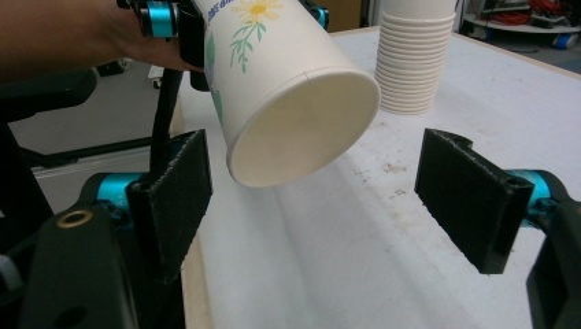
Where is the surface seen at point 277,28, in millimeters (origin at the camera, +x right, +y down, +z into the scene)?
(-5, -48, 106)

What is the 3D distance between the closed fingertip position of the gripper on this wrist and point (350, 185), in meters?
0.150

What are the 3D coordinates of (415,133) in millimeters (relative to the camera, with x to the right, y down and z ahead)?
(132, -32, 312)

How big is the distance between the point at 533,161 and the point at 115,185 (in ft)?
1.072

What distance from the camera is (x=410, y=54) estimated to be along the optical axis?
12.07 inches

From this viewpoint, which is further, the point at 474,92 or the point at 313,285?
the point at 474,92

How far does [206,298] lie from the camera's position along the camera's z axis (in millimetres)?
185

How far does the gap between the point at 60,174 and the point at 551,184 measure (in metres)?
1.596

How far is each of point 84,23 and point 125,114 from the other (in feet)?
5.135

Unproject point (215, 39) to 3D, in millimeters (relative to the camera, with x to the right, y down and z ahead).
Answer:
(-29, -49, 117)

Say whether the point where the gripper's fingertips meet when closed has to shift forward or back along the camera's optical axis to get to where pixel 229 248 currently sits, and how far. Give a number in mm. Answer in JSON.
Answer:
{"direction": "forward", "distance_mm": 100}

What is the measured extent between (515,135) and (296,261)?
0.868ft

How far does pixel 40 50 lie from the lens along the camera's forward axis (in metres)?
0.259

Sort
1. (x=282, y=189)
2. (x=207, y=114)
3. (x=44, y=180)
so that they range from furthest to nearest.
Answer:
(x=44, y=180) → (x=207, y=114) → (x=282, y=189)

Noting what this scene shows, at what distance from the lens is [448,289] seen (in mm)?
180

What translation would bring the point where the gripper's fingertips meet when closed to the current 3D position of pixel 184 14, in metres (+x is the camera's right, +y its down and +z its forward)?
(-0.054, -0.071, 0.015)

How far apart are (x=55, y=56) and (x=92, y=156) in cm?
129.7

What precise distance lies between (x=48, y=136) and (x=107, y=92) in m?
0.506

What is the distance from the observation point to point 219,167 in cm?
28.6

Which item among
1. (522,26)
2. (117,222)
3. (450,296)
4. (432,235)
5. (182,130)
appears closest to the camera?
(117,222)

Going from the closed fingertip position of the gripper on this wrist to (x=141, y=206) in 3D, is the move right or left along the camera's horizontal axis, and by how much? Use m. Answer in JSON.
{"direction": "left", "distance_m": 0.044}

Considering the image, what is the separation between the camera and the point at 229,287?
0.623ft

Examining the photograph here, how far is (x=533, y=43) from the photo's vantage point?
8.055 feet

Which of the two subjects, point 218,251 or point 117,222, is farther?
point 218,251

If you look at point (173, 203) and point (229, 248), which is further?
point (229, 248)

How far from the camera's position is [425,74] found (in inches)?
12.51

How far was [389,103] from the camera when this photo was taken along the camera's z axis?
34.3cm
